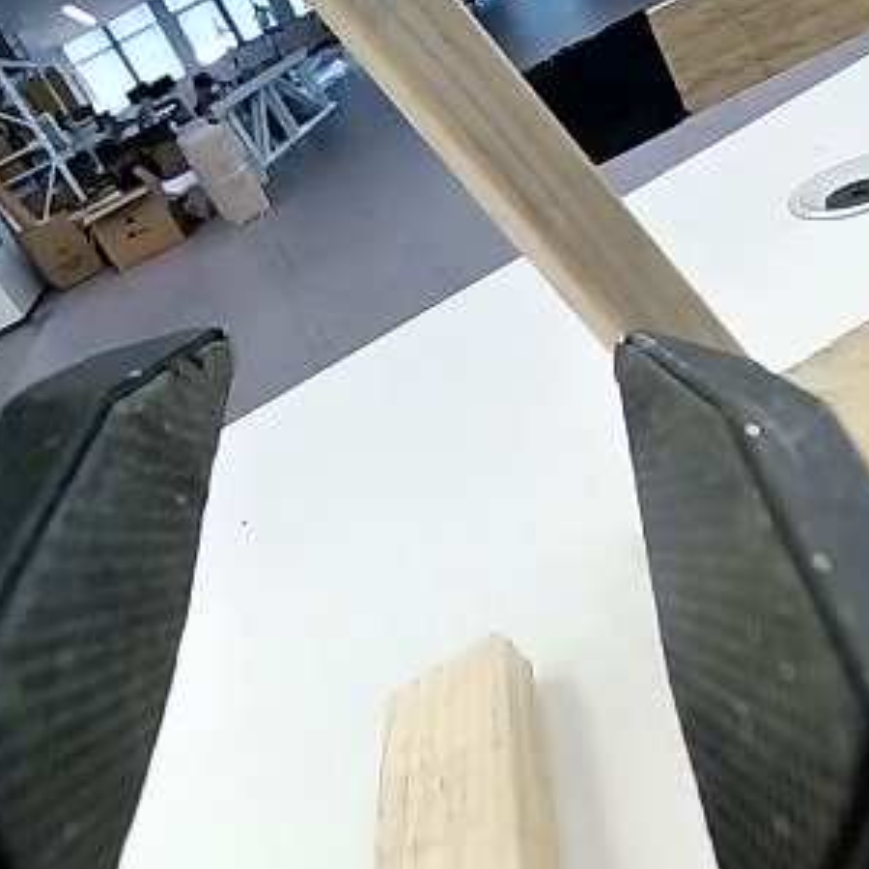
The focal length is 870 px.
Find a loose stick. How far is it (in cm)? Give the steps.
Position in the image: (462, 815)
Endpoints: (378, 798), (551, 798)
Size in the image = 551 - 378 = 173 px
True size ~ 3.8 cm
Distance from the camera = focal length * true size / size in the image = 870 * 3.8 / 173 = 19.1 cm
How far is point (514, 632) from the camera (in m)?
0.252
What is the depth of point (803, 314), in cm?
32.6
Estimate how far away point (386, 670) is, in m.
0.263
